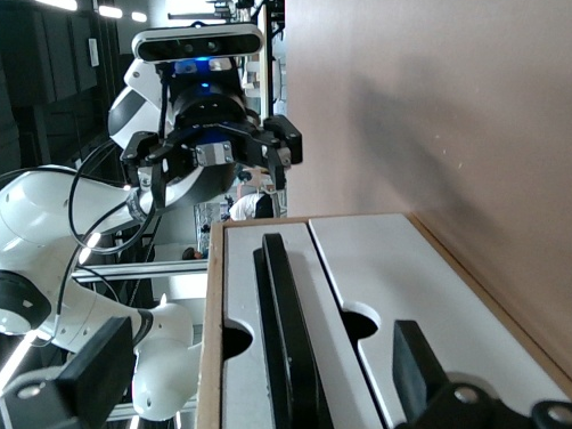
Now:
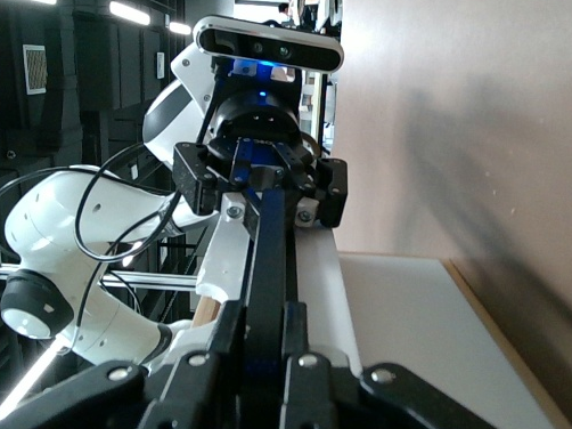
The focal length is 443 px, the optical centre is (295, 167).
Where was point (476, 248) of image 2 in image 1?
[432, 199]
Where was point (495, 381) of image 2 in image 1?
[457, 299]
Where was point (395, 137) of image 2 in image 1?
[351, 109]
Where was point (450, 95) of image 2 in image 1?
[399, 70]
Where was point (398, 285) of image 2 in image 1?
[372, 237]
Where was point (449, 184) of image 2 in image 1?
[405, 148]
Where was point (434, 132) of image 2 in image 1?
[388, 103]
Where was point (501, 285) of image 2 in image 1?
[456, 227]
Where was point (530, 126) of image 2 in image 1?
[469, 94]
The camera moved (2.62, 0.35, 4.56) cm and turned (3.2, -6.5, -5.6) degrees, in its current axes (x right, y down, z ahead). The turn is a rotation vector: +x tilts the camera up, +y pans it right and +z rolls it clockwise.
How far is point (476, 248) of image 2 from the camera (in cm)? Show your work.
Match in image 1: (432, 199)
Lens distortion: small
Corrected for the turn = (432, 199) rotated by (-3.2, 6.5, 5.6) degrees = (485, 242)
Shift in x = 485 − 476 = 9 px, too small to triangulate
Depth by eye ≈ 33.4 cm
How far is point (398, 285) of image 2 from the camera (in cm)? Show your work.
Match in image 1: (372, 237)
Lens distortion: small
Corrected for the turn = (372, 237) rotated by (-3.2, 6.5, 5.6) degrees = (417, 275)
Shift in x = 417 − 398 = 19 px
Pixels from centre = 417 − 295 = 122 px
Depth = (focal length × move right − pixels from centre × move ahead) ÷ shift = (443 × 2.62 − 122 × 4.56) ÷ 19 = (1160.66 − 556.32) ÷ 19 = 604.34 ÷ 19 = 31.8 cm
